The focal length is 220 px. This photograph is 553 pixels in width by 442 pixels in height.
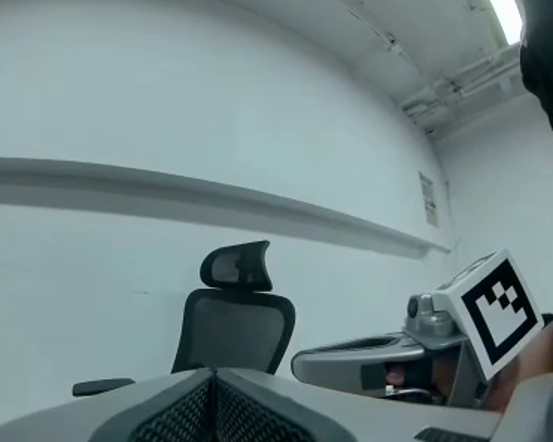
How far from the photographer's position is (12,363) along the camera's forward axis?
1.190ft

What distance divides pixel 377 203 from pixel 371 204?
0.301ft

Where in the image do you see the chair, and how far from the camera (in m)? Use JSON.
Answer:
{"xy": [237, 314], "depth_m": 0.686}

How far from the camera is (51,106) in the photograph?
0.594m

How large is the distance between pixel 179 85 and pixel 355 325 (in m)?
1.808

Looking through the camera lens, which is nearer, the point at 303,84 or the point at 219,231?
the point at 219,231

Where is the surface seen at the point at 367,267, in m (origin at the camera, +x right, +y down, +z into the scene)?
(0.697, 0.329, 1.715)

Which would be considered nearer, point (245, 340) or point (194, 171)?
point (245, 340)

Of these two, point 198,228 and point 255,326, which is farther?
point 198,228

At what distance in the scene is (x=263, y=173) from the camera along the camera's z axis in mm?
1102

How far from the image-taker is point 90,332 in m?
0.605

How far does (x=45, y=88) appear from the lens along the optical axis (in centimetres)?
58.7

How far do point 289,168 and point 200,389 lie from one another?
1192 mm

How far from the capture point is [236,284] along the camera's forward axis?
0.746 meters

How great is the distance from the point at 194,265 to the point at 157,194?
371 millimetres

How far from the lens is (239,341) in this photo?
0.627 m

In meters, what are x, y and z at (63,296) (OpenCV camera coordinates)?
(-0.807, 0.273, 0.577)

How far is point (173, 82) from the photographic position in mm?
947
